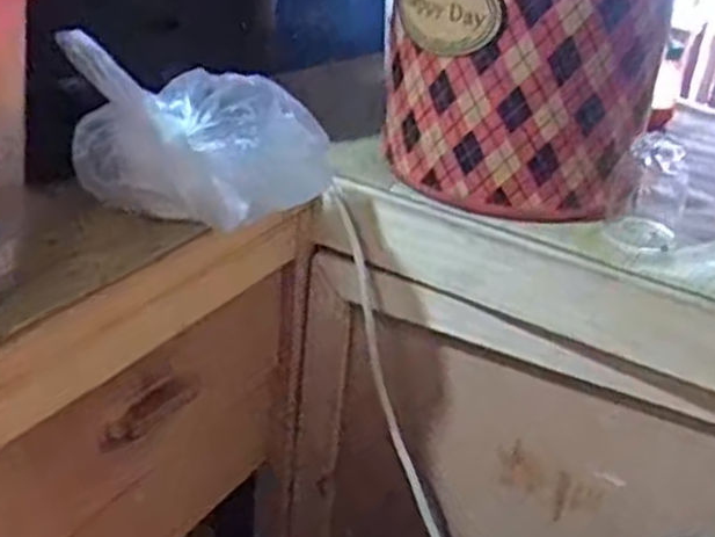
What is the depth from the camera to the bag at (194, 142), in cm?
75.6
